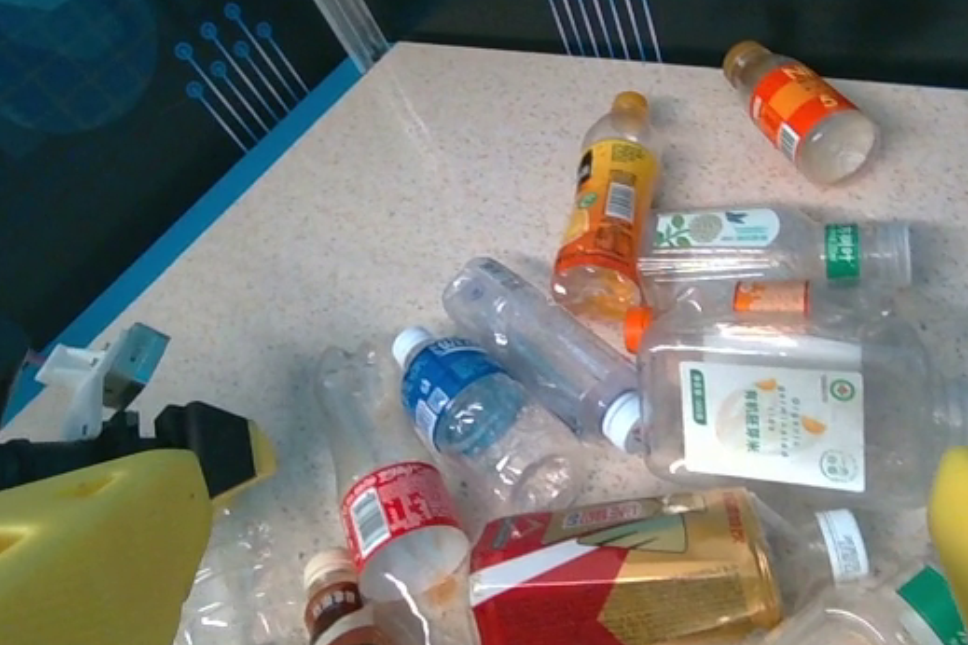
Is the brown bottle at pixel column 338, row 621's center x pixel coordinate greater than the white cap at pixel column 623, row 412's?
No.
If the white cap at pixel column 623, row 412 were pushed sideways until it fit snugly against the brown bottle at pixel column 338, row 621, which way would it travel in the photo, left or right?
Left.
